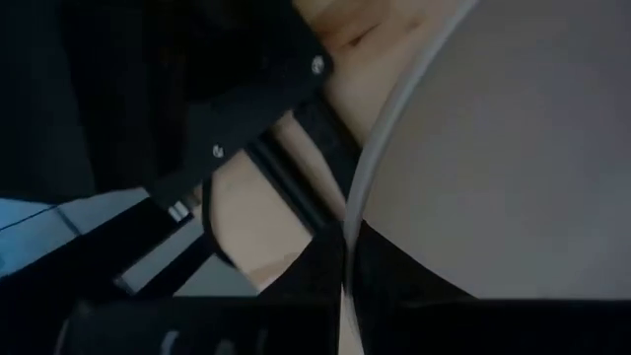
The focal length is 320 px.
I need to know which is nearer the camera, the surface at (542,41) or the surface at (390,259).
surface at (390,259)
Pick the farther one: the surface at (582,244) or the surface at (269,201).
surface at (269,201)
The surface at (196,213) from the surface at (417,146), distance? Answer in cm.
27.0
depth of the surface at (480,146)
Answer in cm.
12.3
